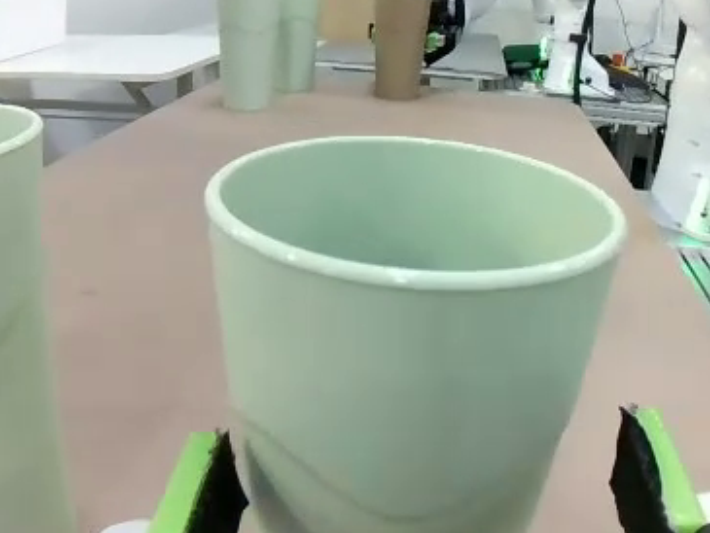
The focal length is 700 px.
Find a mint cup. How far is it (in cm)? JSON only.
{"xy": [411, 283], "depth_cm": 10.8}
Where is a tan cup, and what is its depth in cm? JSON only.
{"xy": [401, 14], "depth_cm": 98.9}
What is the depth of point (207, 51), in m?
1.505
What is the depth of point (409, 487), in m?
0.127
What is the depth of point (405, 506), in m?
0.129
